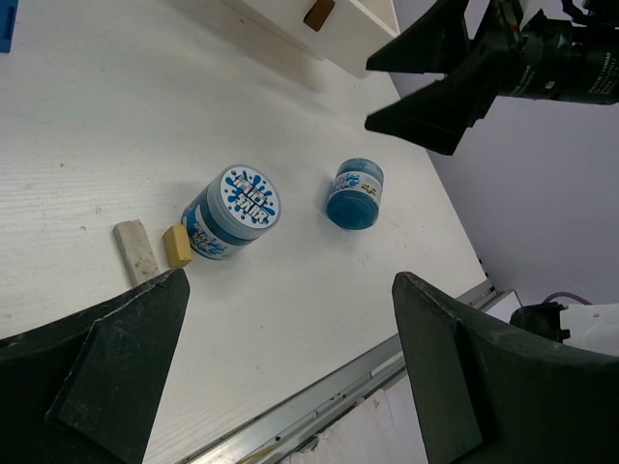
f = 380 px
Someone told to hand over the left one of the grey eraser and the splash-print lid, as seen in this photo, gives the grey eraser. Was that wrong?
a. yes
b. no
=> b. no
If a finger tracing straight across the picture must touch the splash-print lid before the grey eraser, does it start from the left or right?
a. left
b. right
=> b. right
